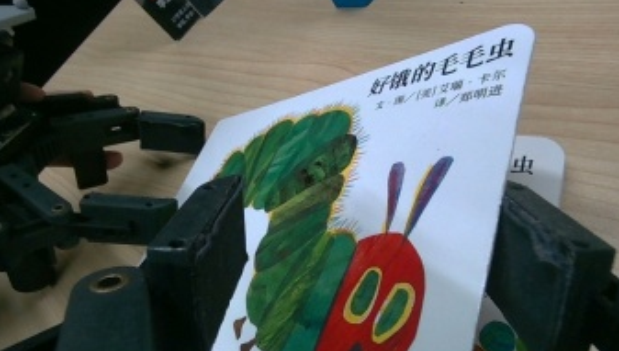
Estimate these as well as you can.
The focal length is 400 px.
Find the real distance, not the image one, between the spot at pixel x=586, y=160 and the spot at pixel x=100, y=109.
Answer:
10.1 inches
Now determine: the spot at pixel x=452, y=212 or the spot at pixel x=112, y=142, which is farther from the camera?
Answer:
the spot at pixel x=112, y=142
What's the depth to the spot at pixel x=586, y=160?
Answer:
5.5 inches
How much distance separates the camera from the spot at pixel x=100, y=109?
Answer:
9.8 inches
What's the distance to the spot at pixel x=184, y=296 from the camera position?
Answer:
2.7 inches
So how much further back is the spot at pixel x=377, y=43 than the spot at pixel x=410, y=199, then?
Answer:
4.8 inches
